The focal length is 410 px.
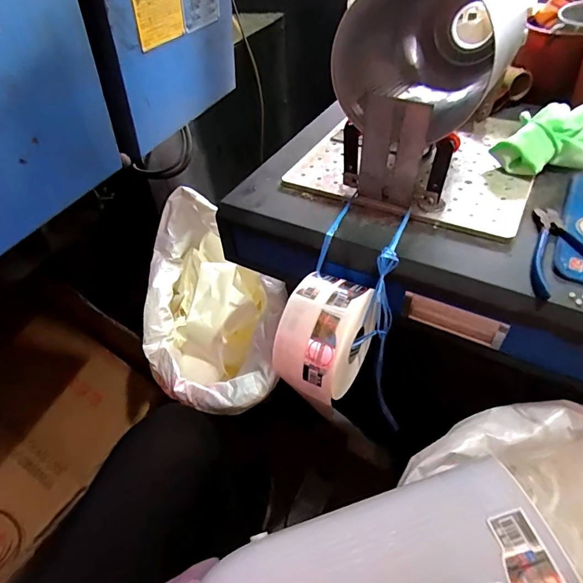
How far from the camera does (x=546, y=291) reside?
400 mm

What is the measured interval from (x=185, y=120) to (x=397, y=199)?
1.275 feet

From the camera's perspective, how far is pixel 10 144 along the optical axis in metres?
0.40

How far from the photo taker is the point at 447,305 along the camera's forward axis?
17.78 inches

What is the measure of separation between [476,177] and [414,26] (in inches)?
9.40

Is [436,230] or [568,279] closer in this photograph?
[568,279]

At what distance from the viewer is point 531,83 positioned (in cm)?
66.8

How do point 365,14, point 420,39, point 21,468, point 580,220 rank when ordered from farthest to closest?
point 21,468, point 420,39, point 580,220, point 365,14

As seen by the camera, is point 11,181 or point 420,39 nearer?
point 11,181

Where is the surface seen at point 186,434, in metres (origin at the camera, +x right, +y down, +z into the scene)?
(-0.126, 0.169, 0.485)

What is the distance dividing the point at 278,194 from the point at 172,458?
0.36 metres

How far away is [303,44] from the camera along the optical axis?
141.9 cm

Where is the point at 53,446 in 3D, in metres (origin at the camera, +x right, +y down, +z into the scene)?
(-0.535, 0.346, 0.904)

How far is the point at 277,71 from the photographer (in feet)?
4.86

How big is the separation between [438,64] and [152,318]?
636 millimetres

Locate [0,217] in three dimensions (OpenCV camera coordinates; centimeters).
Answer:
(-31.5, -8.0, 42.6)

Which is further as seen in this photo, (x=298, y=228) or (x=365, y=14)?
(x=298, y=228)

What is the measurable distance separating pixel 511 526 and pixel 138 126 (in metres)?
0.63

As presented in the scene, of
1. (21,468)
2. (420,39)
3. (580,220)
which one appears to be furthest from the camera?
(21,468)

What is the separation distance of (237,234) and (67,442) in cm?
70.6

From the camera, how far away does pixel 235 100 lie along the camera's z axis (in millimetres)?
1176

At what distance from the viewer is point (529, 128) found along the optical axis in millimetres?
522

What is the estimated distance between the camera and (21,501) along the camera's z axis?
32.38 inches
